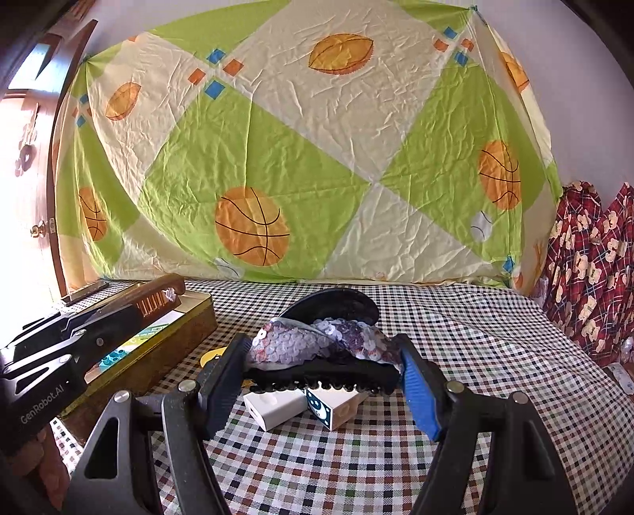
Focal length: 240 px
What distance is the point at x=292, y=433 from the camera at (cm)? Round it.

Approximately 17 cm.

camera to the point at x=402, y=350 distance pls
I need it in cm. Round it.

Approximately 10 cm.

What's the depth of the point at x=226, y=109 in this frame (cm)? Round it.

Approximately 38 cm.

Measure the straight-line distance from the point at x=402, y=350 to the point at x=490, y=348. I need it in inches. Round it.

Approximately 11 in.

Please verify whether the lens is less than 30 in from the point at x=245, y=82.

Yes.

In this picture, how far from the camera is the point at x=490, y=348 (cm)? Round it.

Approximately 26 cm.

